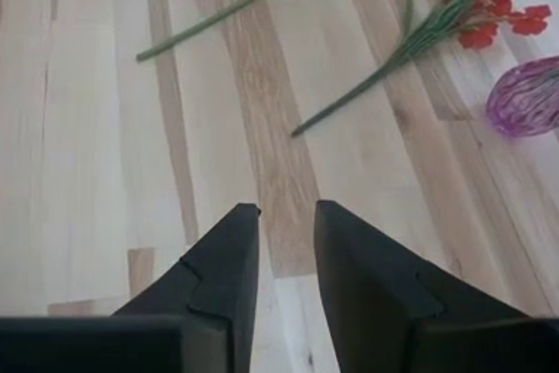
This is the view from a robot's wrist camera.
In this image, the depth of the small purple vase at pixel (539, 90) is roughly 15.1 inches.
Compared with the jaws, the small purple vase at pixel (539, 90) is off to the right.
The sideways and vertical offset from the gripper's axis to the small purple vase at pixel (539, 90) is 9.1 inches right and 1.8 inches down.
